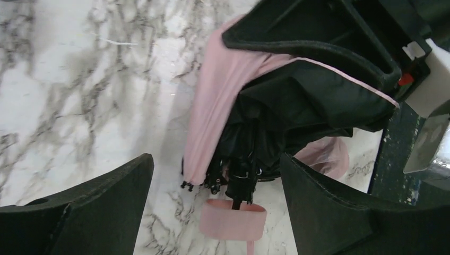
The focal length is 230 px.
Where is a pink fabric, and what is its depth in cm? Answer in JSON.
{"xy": [232, 66], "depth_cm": 16.9}
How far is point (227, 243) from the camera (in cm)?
22.5
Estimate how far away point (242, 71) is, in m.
0.162
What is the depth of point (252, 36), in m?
0.170
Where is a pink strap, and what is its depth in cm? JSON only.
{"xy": [227, 224], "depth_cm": 17.8}
